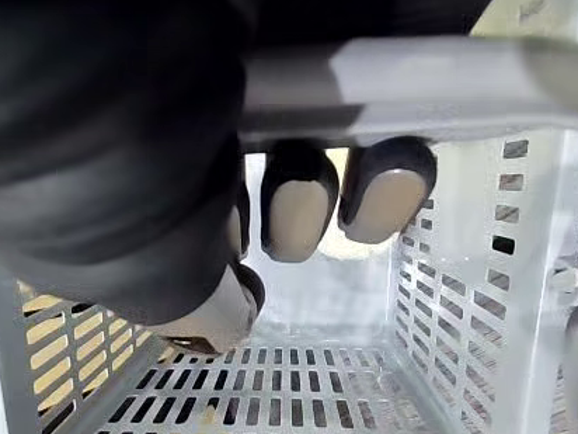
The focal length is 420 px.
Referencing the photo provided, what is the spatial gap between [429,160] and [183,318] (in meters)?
0.062

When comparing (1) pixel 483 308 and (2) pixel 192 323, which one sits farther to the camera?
(1) pixel 483 308

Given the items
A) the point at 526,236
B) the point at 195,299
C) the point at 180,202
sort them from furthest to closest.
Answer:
the point at 526,236
the point at 195,299
the point at 180,202

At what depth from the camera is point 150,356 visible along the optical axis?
0.311 m

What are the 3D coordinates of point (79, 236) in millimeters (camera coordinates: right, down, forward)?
(-31, 3, 60)

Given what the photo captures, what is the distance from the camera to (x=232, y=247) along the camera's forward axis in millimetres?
90

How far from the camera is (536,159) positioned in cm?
21.3

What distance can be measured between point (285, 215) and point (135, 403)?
0.784 feet

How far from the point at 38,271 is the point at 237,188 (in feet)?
0.127

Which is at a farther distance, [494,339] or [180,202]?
[494,339]

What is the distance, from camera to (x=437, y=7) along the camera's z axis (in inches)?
3.16

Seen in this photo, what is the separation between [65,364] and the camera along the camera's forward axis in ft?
0.814

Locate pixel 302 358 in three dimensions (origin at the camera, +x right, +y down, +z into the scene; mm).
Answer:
(12, 120, 353)

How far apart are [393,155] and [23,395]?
21.9cm

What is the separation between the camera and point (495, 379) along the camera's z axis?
23.4 centimetres

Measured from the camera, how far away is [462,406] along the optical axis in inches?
10.43

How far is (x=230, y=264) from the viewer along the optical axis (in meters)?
0.091

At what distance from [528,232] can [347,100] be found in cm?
16.7

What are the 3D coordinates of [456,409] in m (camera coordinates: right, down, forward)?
(0.104, 0.121, 0.269)

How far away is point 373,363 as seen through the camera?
362 mm

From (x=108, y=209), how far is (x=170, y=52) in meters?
0.022

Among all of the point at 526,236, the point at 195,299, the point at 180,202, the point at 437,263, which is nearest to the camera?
the point at 180,202

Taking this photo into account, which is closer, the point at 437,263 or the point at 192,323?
the point at 192,323
